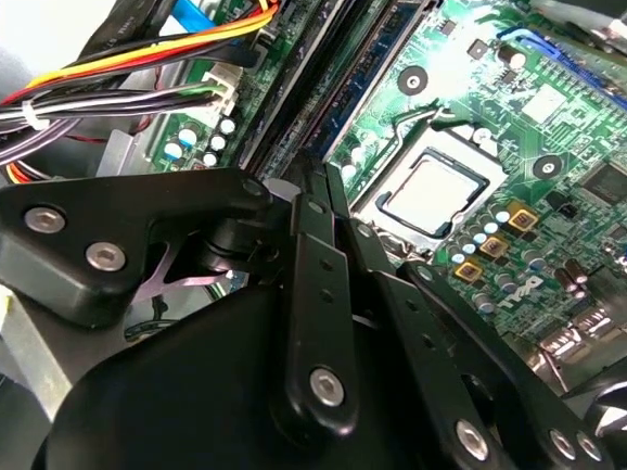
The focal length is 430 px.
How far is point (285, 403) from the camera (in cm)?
6.2
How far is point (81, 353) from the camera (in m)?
0.068
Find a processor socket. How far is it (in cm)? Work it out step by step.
Position in the image: (440, 177)
Opposite edges: (392, 234), (469, 142)
Size in pixels = √((469 − 392)² + (234 − 142)²) = 120 px
Real size ≈ 5.5 cm
Depth = focal length × real size / size in pixels = 430 × 5.5 / 120 = 19.7 cm
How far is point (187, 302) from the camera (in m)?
0.265
